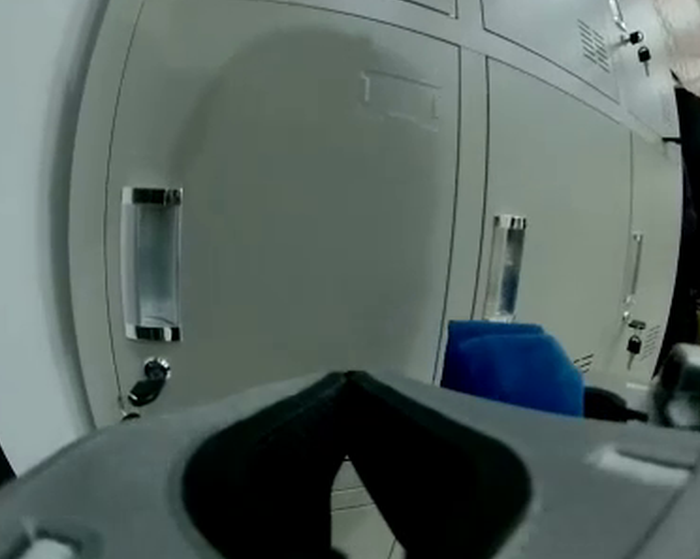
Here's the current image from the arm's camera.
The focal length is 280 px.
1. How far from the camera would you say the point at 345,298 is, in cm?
21.2 cm
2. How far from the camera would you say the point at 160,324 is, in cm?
18.3 cm
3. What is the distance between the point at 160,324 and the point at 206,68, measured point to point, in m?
0.183 m
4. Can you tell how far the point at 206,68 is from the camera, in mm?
150 mm
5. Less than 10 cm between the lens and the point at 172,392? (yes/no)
No
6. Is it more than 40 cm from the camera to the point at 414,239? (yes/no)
No
